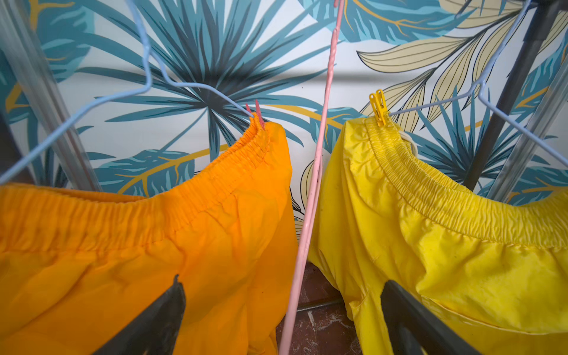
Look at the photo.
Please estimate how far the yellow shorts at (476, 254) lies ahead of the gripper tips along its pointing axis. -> 0.104 meters.
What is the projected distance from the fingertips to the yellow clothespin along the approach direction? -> 0.286 meters.
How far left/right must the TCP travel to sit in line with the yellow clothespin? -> 0.153 meters right.
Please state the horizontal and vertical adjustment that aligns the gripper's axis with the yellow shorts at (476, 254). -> 0.223 meters right, 0.091 meters down.
